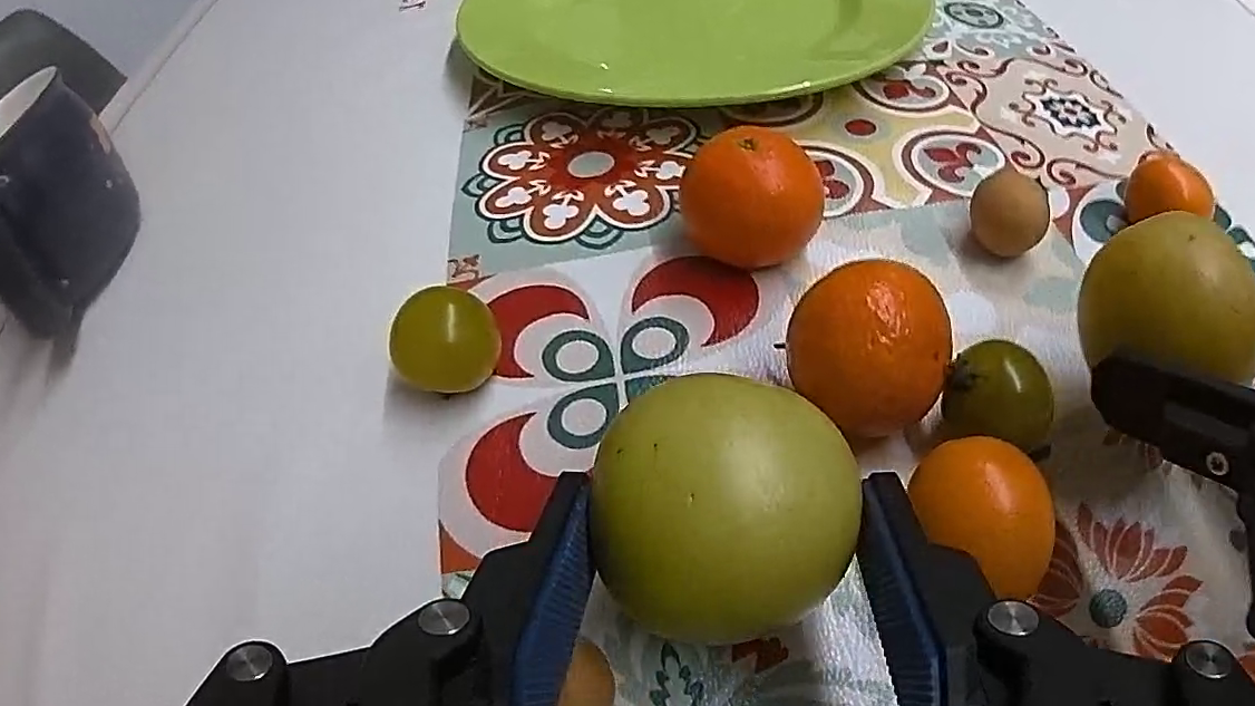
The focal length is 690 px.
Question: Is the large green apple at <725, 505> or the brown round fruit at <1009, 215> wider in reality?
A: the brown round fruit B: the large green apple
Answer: B

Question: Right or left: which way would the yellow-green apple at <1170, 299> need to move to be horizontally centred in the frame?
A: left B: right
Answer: A

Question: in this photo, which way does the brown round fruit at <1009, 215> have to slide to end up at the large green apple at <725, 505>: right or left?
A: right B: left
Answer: B

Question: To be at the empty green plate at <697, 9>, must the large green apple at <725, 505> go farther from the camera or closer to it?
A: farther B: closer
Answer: A

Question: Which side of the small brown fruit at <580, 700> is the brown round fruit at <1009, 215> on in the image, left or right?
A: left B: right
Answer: B

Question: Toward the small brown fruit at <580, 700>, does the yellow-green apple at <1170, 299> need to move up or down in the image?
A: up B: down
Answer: B

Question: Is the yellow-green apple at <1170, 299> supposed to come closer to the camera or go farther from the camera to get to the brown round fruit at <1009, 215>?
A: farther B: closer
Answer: A

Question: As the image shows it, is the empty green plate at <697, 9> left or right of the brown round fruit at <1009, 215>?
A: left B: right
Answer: A

